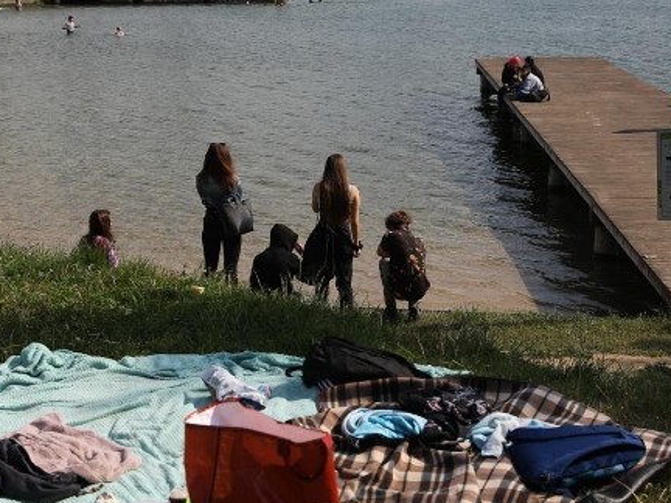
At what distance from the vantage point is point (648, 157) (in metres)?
18.6

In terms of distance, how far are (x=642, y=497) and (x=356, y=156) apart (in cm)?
1823

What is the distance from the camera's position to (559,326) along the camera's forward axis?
10.5 metres

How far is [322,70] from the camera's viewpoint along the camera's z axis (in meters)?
39.0

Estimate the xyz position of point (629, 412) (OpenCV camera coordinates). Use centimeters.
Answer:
(179, 98, 705)

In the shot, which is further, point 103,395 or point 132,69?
point 132,69

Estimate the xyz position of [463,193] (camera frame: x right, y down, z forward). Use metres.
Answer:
(2.24, -1.02, 20.17)

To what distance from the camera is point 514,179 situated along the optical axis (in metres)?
21.3

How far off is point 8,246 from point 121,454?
6.26 meters

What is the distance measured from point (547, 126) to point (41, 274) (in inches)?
547

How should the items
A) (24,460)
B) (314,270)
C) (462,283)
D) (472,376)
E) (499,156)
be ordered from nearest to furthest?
1. (24,460)
2. (472,376)
3. (314,270)
4. (462,283)
5. (499,156)

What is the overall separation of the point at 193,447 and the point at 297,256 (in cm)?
646

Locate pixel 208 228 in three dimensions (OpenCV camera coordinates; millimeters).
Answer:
(-1301, -235, 11961)

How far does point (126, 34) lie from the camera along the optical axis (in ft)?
170

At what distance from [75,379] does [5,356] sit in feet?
2.59

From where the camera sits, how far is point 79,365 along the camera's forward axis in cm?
773

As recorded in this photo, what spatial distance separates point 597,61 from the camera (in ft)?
107

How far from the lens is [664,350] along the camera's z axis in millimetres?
9470

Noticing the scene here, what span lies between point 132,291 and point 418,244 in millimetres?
2740

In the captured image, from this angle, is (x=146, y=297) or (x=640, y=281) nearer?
(x=146, y=297)

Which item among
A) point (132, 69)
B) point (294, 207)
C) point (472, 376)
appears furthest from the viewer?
point (132, 69)

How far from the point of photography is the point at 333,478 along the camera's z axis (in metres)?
4.87

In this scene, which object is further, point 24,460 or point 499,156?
point 499,156
